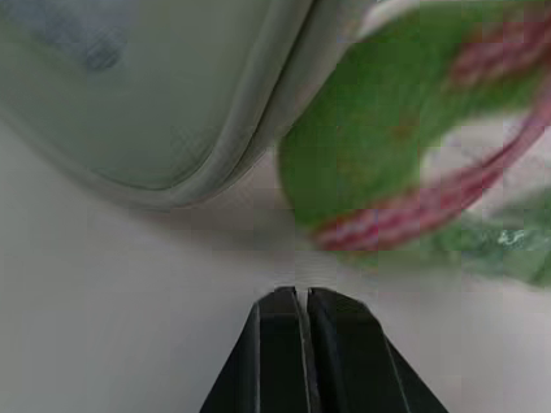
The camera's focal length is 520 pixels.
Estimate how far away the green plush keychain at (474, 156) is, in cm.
8.9
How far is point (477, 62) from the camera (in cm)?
7.9
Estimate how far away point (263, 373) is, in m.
0.066
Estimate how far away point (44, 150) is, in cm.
11.2
